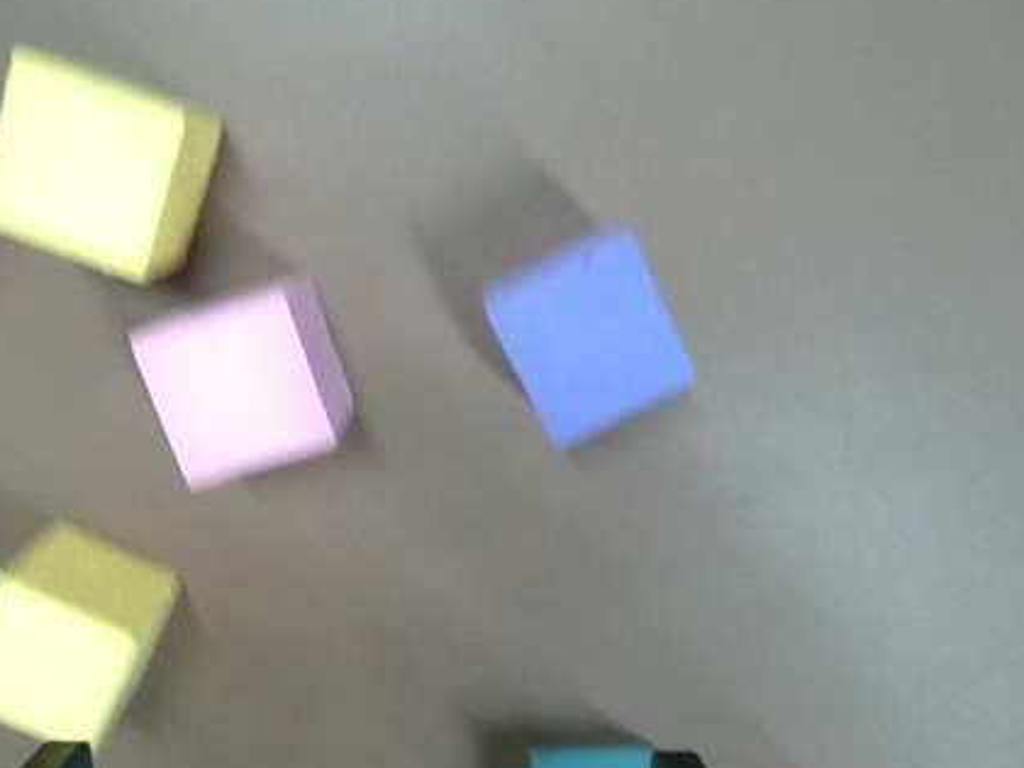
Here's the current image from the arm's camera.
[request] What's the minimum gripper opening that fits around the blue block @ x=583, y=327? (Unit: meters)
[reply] 0.058 meters
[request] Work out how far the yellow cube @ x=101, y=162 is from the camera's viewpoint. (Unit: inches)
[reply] 13.1 inches
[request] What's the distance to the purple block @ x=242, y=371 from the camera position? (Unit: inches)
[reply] 13.9 inches
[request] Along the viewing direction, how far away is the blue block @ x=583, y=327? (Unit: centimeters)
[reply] 34.4 centimeters
